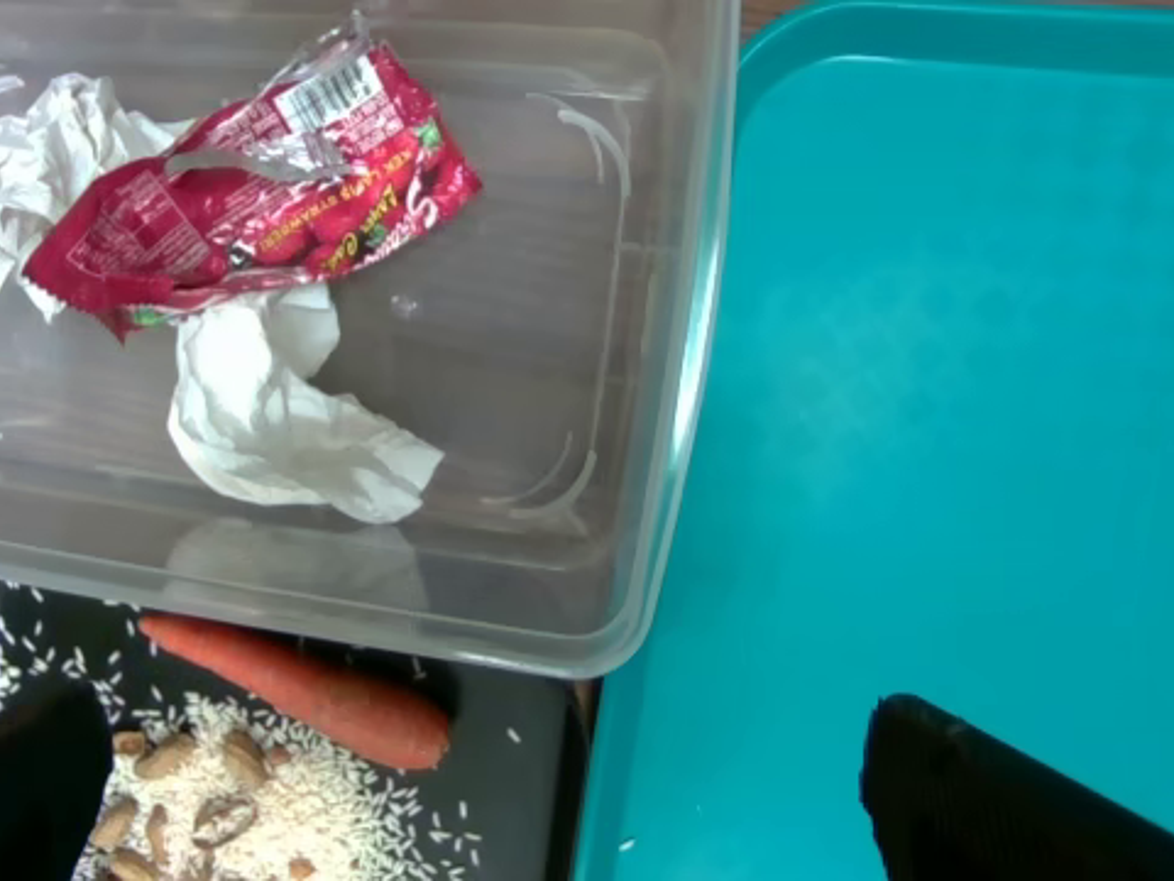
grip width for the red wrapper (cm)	5.9
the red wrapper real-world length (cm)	12.7
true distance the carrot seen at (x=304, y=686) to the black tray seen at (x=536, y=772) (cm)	9.6
